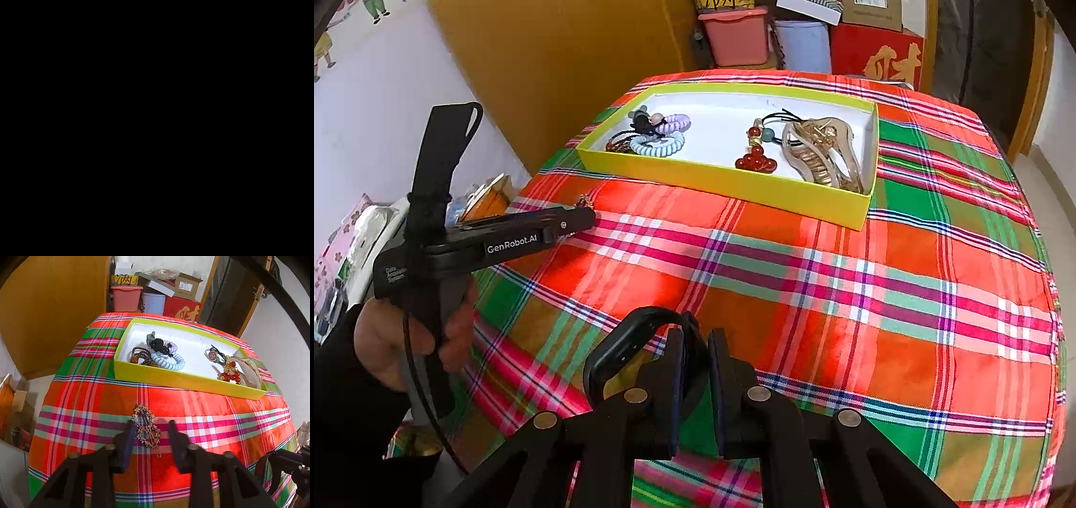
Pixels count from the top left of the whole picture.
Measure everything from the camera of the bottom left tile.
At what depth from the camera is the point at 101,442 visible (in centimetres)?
10.4

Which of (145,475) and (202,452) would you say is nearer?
(202,452)

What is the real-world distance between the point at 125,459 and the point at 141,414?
6.8cm

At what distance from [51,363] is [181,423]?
3.034 ft

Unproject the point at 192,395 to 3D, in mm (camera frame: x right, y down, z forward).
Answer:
(53, 18, 166)

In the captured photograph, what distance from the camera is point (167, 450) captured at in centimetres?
11.2

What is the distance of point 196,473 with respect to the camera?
0.165 feet

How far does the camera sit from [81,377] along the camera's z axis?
0.150 m

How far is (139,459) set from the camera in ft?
0.334

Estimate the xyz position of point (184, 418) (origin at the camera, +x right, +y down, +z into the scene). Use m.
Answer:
(0.035, 0.043, 0.140)

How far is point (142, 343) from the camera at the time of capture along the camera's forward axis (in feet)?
0.728

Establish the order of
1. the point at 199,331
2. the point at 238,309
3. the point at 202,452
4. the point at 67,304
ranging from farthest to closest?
the point at 238,309
the point at 67,304
the point at 199,331
the point at 202,452

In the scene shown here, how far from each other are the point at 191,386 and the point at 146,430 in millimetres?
85

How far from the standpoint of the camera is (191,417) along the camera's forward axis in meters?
0.142

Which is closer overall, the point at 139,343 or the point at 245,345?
the point at 139,343

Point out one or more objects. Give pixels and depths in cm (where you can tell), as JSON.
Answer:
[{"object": "yellow box", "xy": [173, 379], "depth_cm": 15.5}, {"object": "gold openwork hair clip", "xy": [146, 427], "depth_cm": 12.4}, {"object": "wooden wardrobe door", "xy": [54, 311]}, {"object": "plaid cloth", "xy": [203, 407], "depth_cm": 15.5}, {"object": "red carton", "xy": [181, 308], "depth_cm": 98.7}, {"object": "pink bin", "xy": [126, 298], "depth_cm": 69.5}]

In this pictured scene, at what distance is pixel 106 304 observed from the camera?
1.717ft

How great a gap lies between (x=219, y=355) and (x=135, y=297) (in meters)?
0.764
